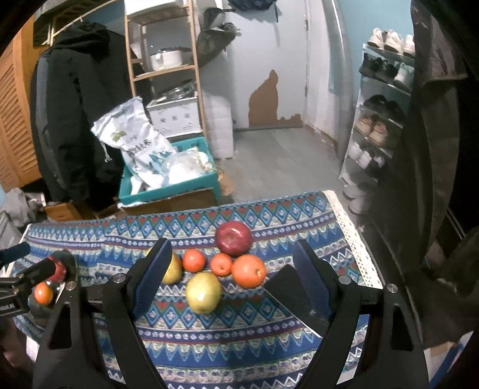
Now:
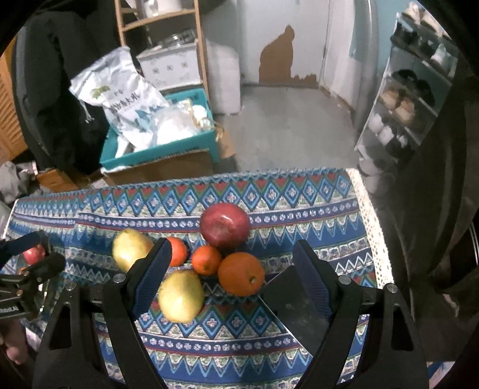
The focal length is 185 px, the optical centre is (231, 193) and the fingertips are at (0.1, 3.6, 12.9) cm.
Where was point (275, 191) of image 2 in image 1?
[269, 213]
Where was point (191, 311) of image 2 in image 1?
[211, 306]
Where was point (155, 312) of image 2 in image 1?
[180, 311]
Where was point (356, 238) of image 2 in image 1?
[336, 240]
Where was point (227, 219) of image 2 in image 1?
[235, 231]
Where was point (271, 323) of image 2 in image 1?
[276, 309]
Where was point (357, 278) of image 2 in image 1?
[342, 269]
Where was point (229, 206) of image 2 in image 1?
[236, 223]
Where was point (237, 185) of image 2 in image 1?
[240, 210]
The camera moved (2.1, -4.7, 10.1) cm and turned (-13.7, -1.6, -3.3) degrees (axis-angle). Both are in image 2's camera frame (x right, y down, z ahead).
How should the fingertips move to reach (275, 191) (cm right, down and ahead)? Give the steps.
Same point in image 1: (269, 213)
Lens distortion: small
Corrected for the turn = (269, 213) rotated by (13.7, 1.6, 3.3) degrees = (275, 171)
Parallax in y = 171 - 191 = -20 px
Pixels from centre = 171 - 193 = -22 px
Depth = (focal length × move down - pixels from centre × move ahead) / parallax = (185 × (-4.7) - (-22) × 10.1) / (-20) = (-869.5 - (-222.2)) / (-20) = -647.3 / (-20) = 32.4 cm
Right of the camera ≈ 7.9 cm
Down from the camera ≈ -0.4 cm
Offset = (right, down, depth) - fingertips = (7.9, -0.4, 32.4) - (0.1, 3.6, 12.9) = (7.8, -4.0, 19.5) cm
If I closed now, would that point be between the fingertips? no
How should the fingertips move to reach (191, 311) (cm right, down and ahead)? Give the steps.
Same point in image 1: (211, 306)
Lens distortion: too large to triangulate
Depth by eye ≈ 19.4 cm
Right of the camera ≈ -5.1 cm
Down from the camera ≈ 14.9 cm
Offset = (right, down, depth) - fingertips = (-5.1, 14.9, 19.4) - (0.1, 3.6, 12.9) = (-5.2, 11.3, 6.5) cm
If I closed now, would that point be between the fingertips? no
